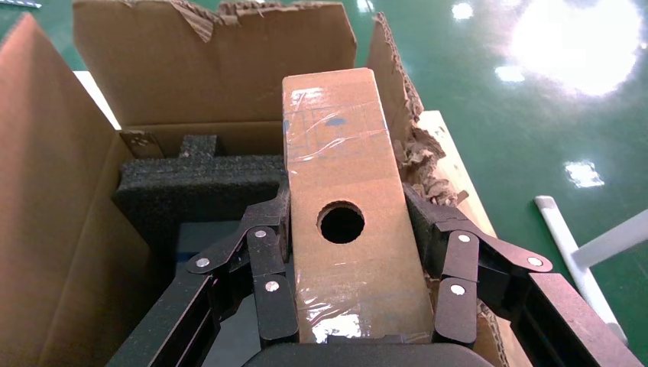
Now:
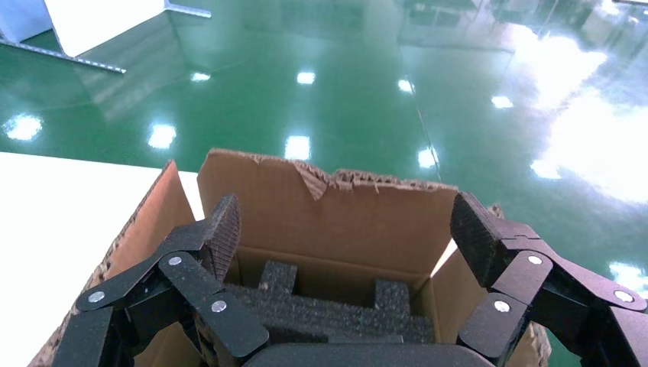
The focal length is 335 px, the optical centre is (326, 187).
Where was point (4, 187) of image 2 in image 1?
out of view
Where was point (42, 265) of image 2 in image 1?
out of view
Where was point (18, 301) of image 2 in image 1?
out of view
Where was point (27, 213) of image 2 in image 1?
out of view
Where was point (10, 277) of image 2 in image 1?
out of view
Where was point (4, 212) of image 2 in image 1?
out of view
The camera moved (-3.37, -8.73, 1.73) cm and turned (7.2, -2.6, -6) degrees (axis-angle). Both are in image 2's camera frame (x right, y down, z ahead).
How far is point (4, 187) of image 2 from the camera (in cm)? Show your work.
In image 1: out of view, so can't triangulate
Depth ≈ 48.0 cm
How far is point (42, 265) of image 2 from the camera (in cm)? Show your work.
In image 1: out of view, so can't triangulate
Depth ≈ 41.4 cm
